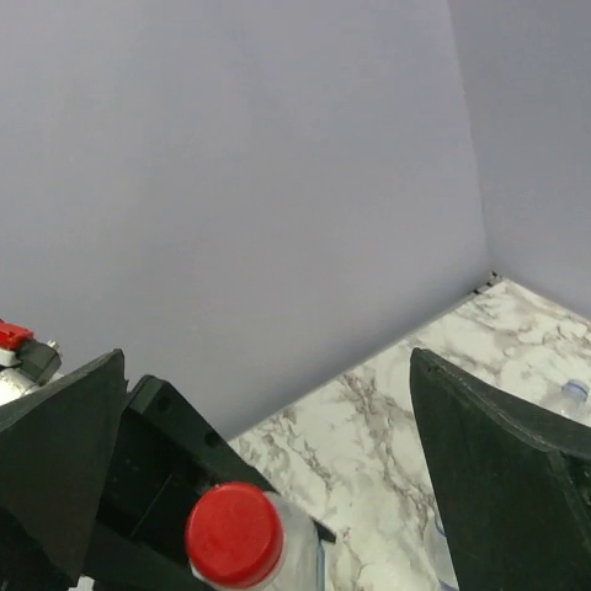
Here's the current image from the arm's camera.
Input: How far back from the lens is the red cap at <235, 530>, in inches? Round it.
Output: 6 in.
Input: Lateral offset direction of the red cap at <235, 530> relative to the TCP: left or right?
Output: Left.
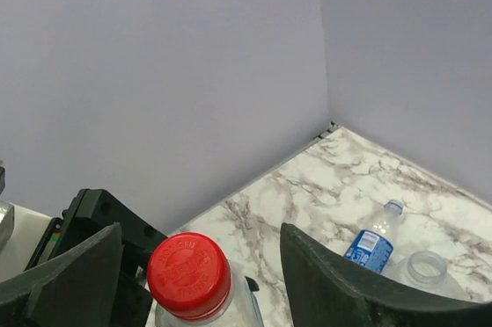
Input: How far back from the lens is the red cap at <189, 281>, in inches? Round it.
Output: 5 in.
